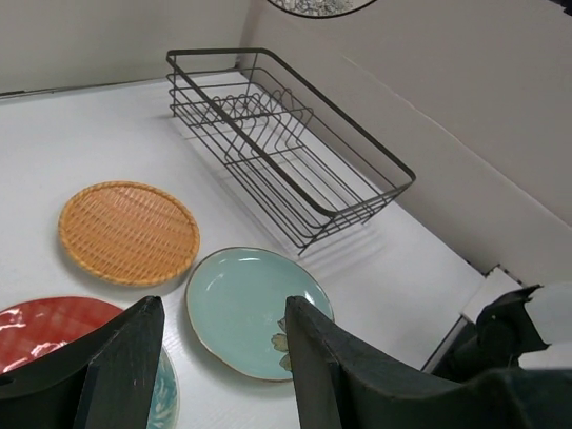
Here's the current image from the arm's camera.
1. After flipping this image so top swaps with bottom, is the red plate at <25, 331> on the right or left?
left
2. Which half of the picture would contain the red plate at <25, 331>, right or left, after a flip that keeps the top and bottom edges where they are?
right
